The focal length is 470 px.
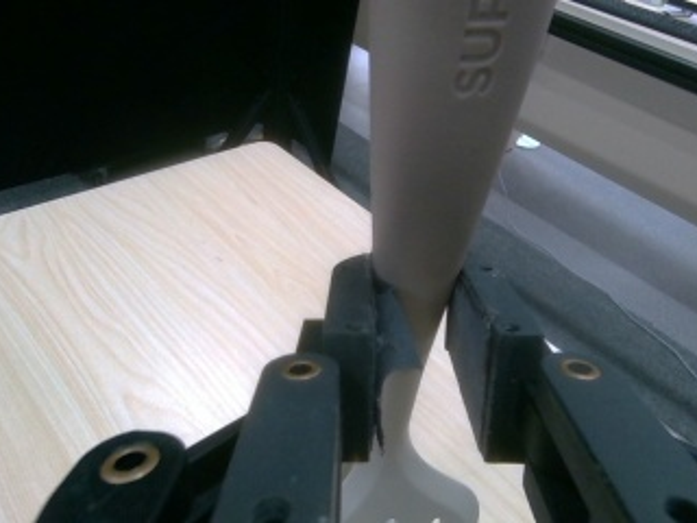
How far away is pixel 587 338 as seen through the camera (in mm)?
1297

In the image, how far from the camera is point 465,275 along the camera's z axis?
0.306 feet

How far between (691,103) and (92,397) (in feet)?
4.530

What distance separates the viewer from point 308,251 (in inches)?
21.50

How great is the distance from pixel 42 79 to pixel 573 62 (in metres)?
1.267

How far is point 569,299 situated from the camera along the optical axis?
1399 millimetres

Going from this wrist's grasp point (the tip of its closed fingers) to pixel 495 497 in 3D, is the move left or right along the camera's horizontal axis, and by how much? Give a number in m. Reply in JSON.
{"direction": "right", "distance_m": 0.105}

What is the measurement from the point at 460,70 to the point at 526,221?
5.670 ft

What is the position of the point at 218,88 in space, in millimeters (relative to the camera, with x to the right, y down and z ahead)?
(-316, -424, 1169)

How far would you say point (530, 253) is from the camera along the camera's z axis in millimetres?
1534

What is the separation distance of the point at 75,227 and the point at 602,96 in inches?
51.50

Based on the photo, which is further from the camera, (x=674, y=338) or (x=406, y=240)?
(x=674, y=338)

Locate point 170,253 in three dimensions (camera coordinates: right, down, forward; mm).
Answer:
(-189, -8, 512)

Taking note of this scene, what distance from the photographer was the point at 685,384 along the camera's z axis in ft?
4.021

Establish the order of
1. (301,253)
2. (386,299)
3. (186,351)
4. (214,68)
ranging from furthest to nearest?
(214,68)
(301,253)
(186,351)
(386,299)

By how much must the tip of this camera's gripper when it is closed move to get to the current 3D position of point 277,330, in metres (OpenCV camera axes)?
(-0.081, 0.058, 0.348)

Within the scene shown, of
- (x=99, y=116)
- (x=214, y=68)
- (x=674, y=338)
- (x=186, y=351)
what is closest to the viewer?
(x=186, y=351)

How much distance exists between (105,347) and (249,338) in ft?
0.402

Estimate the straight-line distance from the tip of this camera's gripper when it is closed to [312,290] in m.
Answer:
0.396

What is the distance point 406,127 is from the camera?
71 millimetres

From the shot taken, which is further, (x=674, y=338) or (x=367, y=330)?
(x=674, y=338)

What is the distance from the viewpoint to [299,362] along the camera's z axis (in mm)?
73

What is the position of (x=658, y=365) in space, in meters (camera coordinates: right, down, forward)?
(0.857, 0.286, 1.263)

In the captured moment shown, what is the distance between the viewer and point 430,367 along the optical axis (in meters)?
0.459

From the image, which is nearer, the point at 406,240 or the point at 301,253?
the point at 406,240

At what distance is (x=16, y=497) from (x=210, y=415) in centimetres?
13.3

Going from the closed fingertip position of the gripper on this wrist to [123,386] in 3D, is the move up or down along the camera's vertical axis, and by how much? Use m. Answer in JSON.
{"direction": "down", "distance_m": 0.095}
